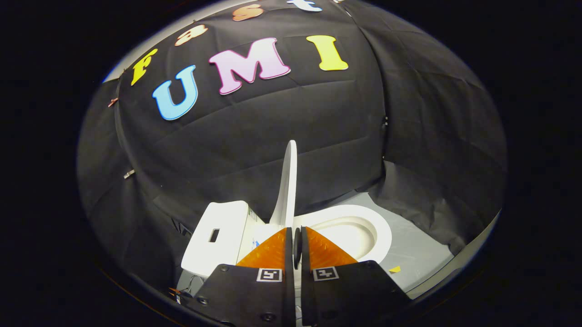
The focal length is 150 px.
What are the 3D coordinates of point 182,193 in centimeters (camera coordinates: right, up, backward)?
(-77.7, -19.1, -80.4)

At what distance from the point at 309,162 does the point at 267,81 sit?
0.53 metres

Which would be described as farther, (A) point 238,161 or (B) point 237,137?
(A) point 238,161

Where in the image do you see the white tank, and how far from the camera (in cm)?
(218, 236), 37.4 cm

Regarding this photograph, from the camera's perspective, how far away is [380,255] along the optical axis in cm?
33.3

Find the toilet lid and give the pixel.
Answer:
(287,186)

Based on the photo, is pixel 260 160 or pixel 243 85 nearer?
pixel 243 85

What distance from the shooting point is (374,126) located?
29.93 inches

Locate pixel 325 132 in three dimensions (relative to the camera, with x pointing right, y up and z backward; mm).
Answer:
(155, 216, -732)

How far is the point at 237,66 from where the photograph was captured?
49.7 centimetres

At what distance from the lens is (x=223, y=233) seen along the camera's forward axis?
387 millimetres

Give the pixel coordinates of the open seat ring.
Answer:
[379, 236]

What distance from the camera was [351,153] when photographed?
0.82 metres

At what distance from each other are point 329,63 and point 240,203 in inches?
33.05

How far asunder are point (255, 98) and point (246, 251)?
0.70m

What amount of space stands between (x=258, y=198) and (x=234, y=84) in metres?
0.75

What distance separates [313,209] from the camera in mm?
1014

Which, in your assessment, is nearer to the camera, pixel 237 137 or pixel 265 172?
pixel 237 137

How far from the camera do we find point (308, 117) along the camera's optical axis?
682mm

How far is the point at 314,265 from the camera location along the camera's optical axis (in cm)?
7.4
